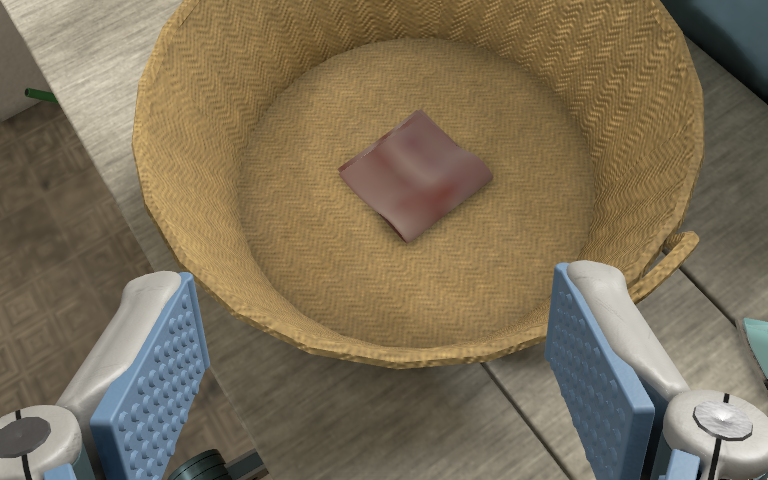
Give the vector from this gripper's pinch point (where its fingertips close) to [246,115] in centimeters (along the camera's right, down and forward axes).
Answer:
(-13.7, -14.5, 51.8)

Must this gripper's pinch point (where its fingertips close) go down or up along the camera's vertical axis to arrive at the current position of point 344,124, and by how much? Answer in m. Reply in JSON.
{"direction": "up", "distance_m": 0.138}

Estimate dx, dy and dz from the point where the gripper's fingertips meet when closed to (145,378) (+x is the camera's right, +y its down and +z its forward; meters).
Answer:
(-0.038, 0.004, -0.026)

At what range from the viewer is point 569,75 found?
0.641 metres

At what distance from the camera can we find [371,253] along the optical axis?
1.975ft

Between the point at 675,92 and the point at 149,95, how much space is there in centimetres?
42.0

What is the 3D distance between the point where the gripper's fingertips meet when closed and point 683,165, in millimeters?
414

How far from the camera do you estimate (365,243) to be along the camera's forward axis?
1.990 feet

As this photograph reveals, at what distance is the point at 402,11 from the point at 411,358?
41.5 centimetres

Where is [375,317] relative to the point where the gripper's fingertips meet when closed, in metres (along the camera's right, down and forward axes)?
(-0.006, 0.049, 0.441)

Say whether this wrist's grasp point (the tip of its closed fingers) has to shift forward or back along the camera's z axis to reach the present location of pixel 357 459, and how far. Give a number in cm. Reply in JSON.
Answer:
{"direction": "forward", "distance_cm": 39.8}

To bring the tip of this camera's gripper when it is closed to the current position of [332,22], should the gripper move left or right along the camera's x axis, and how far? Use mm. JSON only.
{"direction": "left", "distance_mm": 52}

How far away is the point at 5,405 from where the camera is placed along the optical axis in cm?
138.2

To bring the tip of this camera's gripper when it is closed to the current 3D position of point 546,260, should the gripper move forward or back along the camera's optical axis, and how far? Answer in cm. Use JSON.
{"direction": "forward", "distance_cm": 45.5}

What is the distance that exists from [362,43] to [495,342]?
1.348ft

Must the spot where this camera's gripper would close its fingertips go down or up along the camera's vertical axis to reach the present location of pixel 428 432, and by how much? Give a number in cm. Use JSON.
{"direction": "down", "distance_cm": 14.0}

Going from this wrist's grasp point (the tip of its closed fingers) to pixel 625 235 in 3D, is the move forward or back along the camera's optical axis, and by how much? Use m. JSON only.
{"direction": "forward", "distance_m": 0.375}

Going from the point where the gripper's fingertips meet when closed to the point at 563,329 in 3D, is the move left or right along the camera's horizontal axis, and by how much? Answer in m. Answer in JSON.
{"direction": "right", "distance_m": 0.038}

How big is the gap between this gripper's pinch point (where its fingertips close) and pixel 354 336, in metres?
0.440

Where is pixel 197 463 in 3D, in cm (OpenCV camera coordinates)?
(-28.3, 33.9, 98.4)
